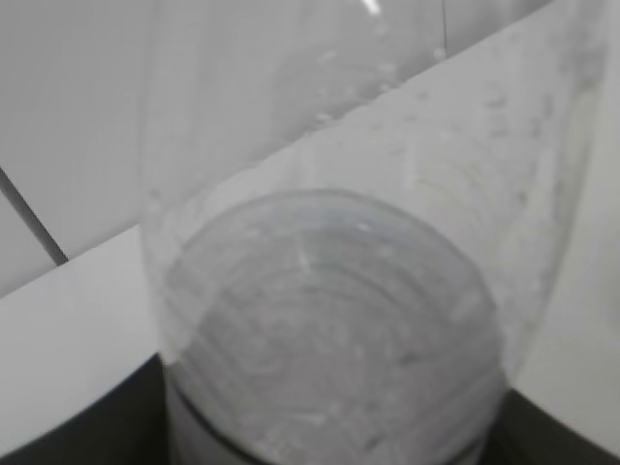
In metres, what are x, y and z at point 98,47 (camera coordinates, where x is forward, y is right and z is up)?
(0.304, -0.134, 0.107)

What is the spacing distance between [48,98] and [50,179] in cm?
5.4

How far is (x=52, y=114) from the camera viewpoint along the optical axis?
0.305 metres

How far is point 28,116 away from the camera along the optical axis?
0.975 feet

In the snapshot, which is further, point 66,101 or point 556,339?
point 66,101

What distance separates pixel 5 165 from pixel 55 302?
0.305 ft

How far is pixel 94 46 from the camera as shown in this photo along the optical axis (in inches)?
11.89

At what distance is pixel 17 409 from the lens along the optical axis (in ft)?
0.829

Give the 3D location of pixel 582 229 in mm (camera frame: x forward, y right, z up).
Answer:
(260, 147, -7)

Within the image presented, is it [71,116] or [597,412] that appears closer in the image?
[597,412]

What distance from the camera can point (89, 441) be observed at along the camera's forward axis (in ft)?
0.226

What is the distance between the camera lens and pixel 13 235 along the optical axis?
32.3 cm

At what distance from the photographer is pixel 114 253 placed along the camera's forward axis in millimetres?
342

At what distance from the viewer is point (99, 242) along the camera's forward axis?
35.8cm

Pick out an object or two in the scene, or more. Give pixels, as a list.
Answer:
- bottle (368, 194)

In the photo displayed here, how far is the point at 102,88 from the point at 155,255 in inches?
4.51

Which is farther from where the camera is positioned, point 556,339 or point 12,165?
point 12,165

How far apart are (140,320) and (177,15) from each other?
196 millimetres
